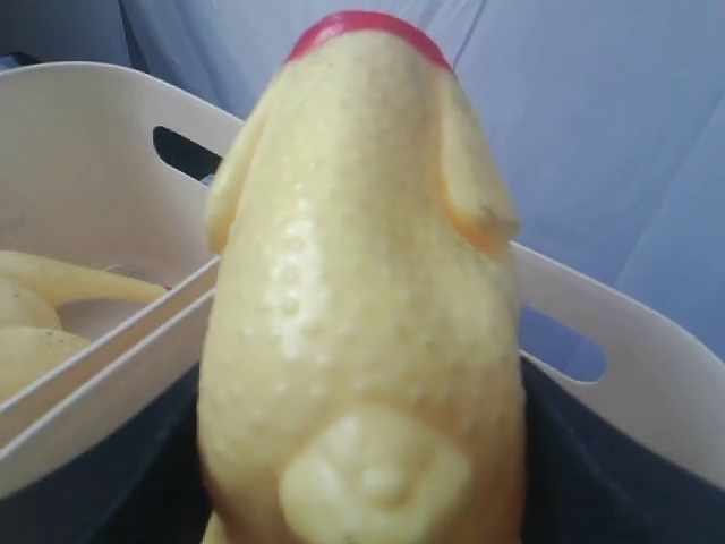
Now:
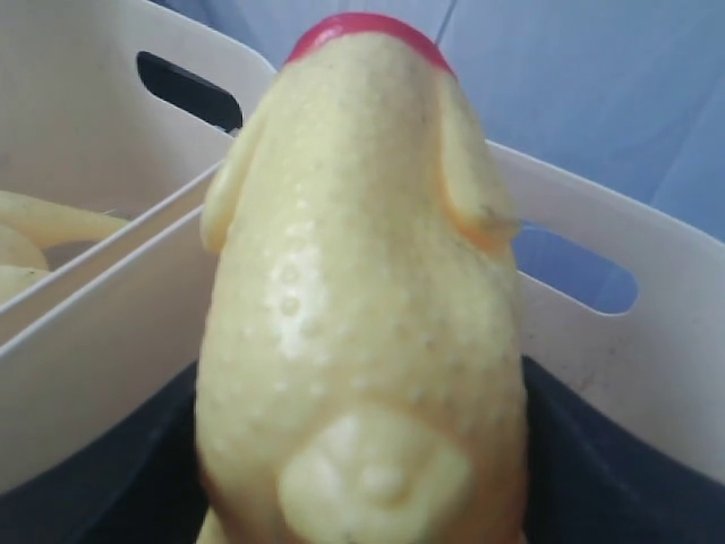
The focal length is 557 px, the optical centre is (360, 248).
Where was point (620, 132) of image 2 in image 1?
[593, 205]
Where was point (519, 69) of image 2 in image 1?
[501, 145]
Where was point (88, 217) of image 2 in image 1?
[100, 277]
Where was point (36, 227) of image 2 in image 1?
[52, 288]
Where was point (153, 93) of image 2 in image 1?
[166, 162]
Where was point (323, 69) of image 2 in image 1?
moved
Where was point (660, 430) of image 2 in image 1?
hidden
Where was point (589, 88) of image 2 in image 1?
[564, 165]
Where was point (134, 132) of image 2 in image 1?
[144, 196]
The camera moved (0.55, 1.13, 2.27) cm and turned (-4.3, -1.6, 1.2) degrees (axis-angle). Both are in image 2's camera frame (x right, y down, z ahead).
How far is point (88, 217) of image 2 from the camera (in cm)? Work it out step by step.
In image 1: (100, 277)
Lens distortion: small
Without the rotation = (100, 277) rotated by (4.3, 1.6, -1.2) degrees = (119, 240)
Shift in x = 119 - 88 = 31 px
Pixels from centre = 119 - 360 = -241 px
Depth = (focal length · move right - pixels from centre · move ahead) / shift = (557 · 0.55 - (-241) · 2.27) / 31 = (306.35 - (-547.07)) / 31 = 853.42 / 31 = 27.5 cm
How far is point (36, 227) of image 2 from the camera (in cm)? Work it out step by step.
In image 1: (52, 288)
Lens distortion: small
Without the rotation = (52, 288) rotated by (4.3, 1.6, -1.2) degrees = (73, 252)
Shift in x = 73 - 36 = 37 px
Pixels from centre = 73 - 360 = -287 px
Depth = (focal length · move right - pixels from centre · move ahead) / shift = (557 · 0.55 - (-287) · 2.27) / 37 = (306.35 - (-651.49)) / 37 = 957.84 / 37 = 25.9 cm
